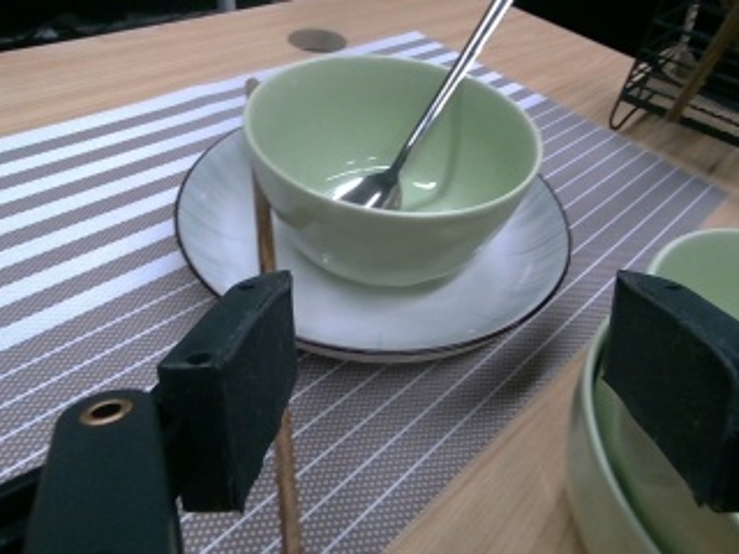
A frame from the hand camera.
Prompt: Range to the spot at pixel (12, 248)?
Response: 9.4 inches

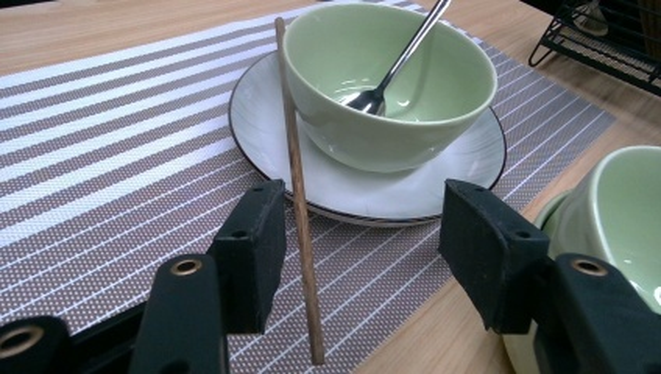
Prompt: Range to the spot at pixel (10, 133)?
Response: 8.4 inches

